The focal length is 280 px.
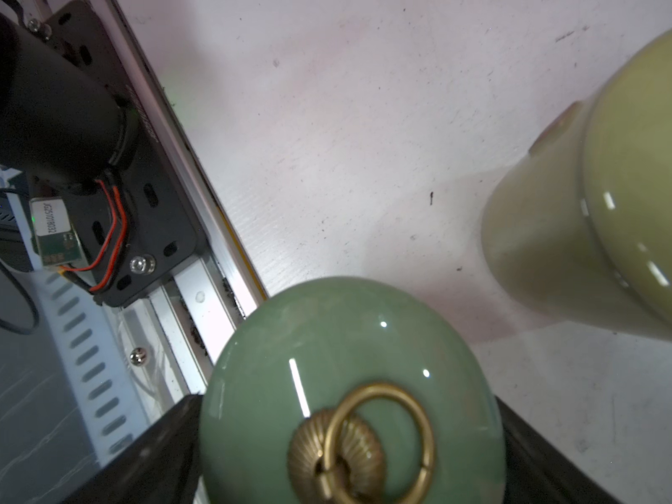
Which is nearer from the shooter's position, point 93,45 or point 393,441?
point 393,441

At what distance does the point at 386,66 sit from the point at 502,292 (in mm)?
137

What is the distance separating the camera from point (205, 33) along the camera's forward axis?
7.59 inches

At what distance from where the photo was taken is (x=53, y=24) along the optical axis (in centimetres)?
20.3

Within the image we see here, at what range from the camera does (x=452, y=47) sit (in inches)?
6.37

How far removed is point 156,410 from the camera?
0.168 metres

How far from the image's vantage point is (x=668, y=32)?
66 mm

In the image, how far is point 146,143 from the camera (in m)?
0.179

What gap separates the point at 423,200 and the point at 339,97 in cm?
7.8

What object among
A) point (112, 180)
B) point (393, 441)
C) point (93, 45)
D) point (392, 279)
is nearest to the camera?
point (393, 441)

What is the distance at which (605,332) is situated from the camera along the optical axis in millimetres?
133

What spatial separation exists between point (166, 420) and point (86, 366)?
147mm

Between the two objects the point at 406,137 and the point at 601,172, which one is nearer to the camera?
the point at 601,172

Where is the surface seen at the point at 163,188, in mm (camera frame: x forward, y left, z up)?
(173, 103, 36)

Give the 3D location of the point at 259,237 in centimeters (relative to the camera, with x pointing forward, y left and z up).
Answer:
(17.1, 4.5, 0.8)

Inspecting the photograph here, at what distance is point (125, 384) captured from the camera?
17.4cm

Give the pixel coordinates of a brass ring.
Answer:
(381, 391)

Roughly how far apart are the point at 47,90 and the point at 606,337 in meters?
0.291
